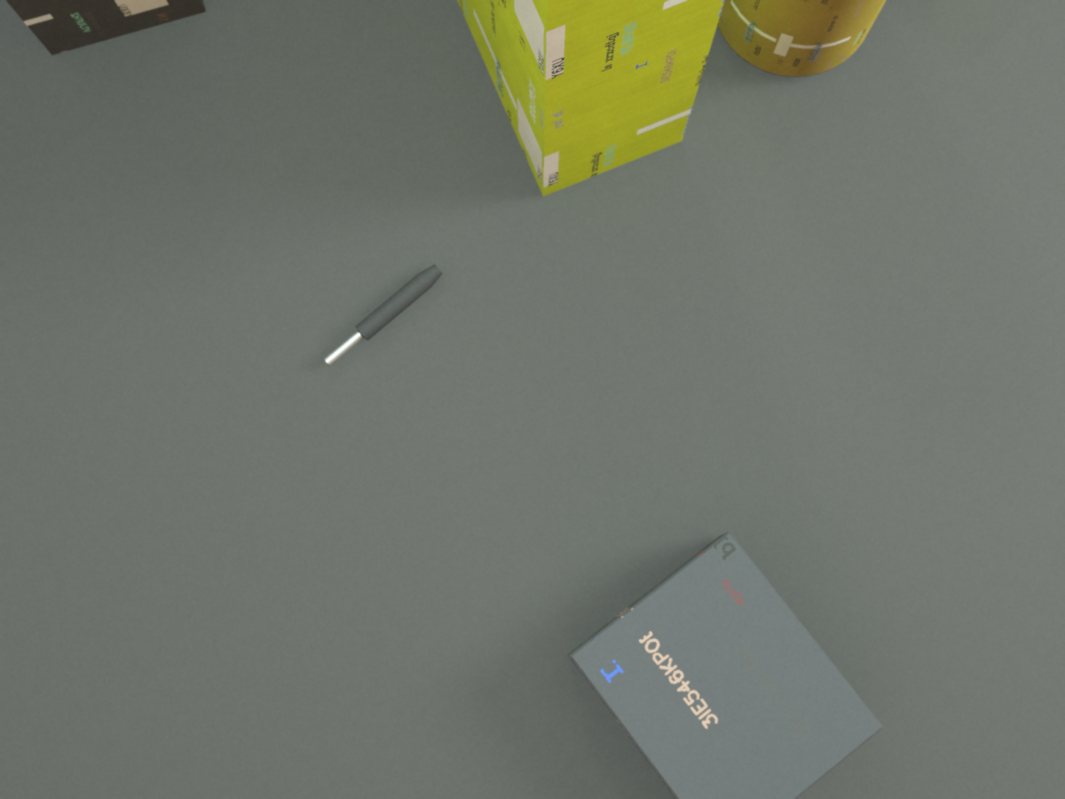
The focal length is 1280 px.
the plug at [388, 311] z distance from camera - 19.8 inches
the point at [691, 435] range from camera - 19.7 inches
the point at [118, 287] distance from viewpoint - 20.1 inches
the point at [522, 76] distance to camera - 17.7 inches
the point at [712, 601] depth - 18.1 inches
